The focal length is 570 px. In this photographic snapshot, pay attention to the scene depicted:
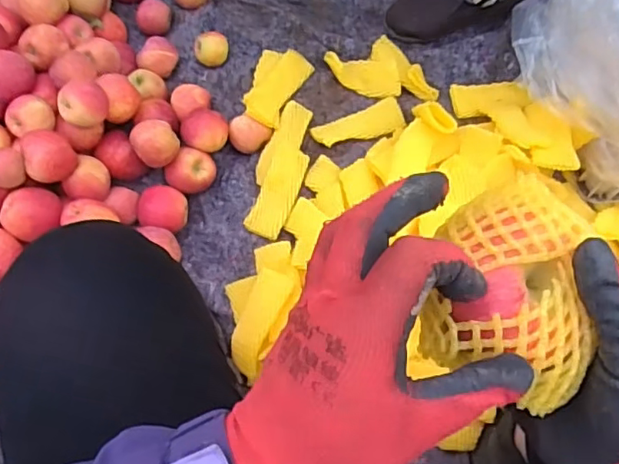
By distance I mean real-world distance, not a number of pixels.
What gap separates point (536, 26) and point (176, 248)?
0.69 meters

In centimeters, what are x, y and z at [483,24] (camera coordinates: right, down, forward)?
(33.9, -40.5, 111.3)

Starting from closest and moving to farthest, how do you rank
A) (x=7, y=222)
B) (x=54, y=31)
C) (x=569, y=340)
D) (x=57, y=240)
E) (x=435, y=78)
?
(x=569, y=340) < (x=57, y=240) < (x=7, y=222) < (x=54, y=31) < (x=435, y=78)

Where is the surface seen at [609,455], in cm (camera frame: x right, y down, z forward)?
(14.7, 10.9, 28.0)

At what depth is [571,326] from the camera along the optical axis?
27.8cm

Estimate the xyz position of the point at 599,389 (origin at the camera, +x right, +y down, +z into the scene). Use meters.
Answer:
(0.143, 0.078, 0.282)

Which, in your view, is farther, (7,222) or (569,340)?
(7,222)

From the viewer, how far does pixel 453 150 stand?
2.986ft

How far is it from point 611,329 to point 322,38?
3.053 feet

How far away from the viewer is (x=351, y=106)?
40.70 inches

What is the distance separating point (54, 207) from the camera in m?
0.89

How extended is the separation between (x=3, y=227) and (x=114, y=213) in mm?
163

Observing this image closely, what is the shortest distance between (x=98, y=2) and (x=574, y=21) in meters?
0.81

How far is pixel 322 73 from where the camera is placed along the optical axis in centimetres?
104.7

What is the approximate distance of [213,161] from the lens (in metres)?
0.98

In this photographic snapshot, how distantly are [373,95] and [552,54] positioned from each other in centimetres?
30.1

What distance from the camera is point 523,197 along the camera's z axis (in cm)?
29.8

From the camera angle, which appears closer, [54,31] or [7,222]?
[7,222]

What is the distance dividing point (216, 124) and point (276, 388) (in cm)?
74.6

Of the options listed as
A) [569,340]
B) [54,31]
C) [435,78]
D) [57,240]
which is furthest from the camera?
[435,78]

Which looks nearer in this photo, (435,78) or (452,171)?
(452,171)

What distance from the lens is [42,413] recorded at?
42.2 centimetres

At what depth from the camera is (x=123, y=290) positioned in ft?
1.55
